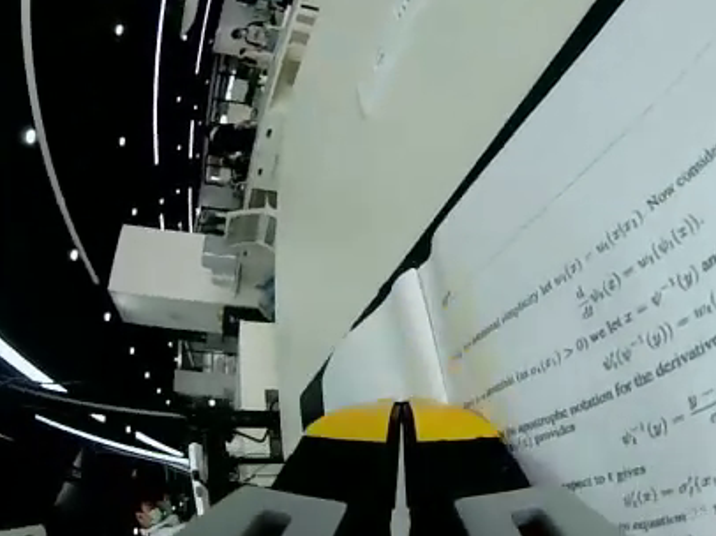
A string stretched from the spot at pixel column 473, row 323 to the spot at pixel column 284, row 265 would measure 480 millimeters.
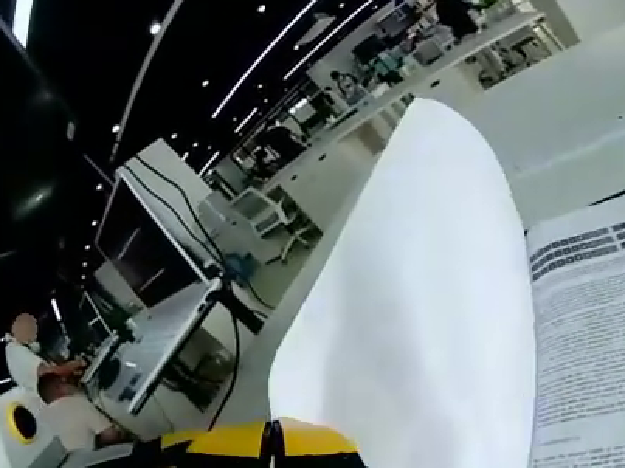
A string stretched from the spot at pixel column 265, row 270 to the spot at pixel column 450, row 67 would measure 2793 millimeters.
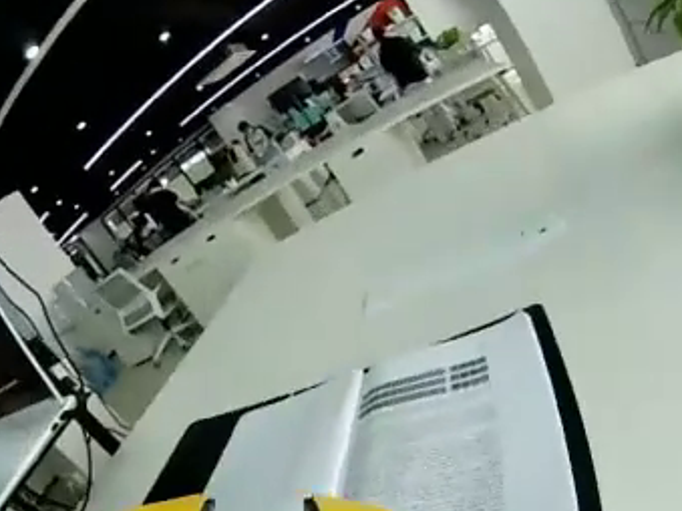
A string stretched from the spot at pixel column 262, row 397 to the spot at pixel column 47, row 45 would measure 3190 millimeters.
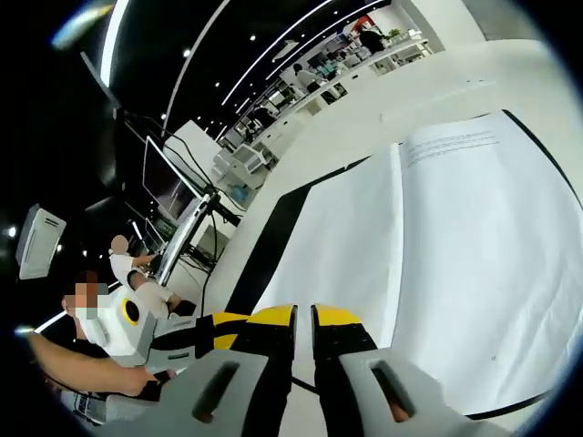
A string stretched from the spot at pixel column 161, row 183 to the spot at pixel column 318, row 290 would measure 581 millimeters.
